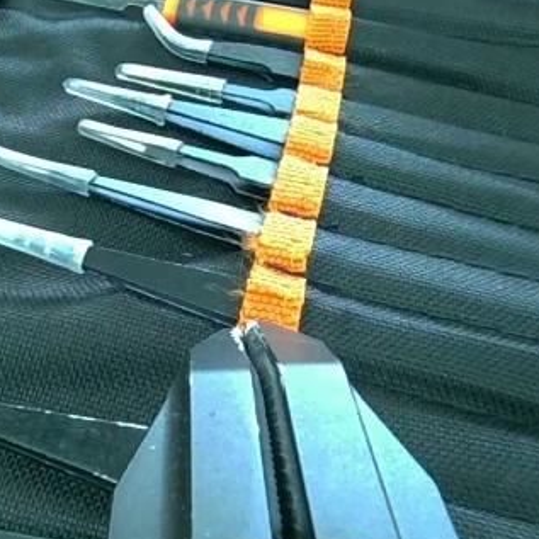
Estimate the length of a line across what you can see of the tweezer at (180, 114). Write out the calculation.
True span ≈ 5.2 cm
Endpoints: (63, 85), (284, 140)
Span in the image = sqrt((284 - 63)^2 + (140 - 85)^2) = 228 px
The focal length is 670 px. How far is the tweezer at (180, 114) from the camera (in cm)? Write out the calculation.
Depth = focal length * true span / span in the image = 670 * 5.2 / 228 = 15.3 cm
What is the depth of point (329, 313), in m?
0.117
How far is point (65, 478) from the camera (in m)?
0.102
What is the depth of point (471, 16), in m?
0.172
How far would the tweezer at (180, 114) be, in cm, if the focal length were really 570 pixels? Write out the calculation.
Depth = focal length * true span / span in the image = 570 * 5.2 / 228 = 13.0 cm
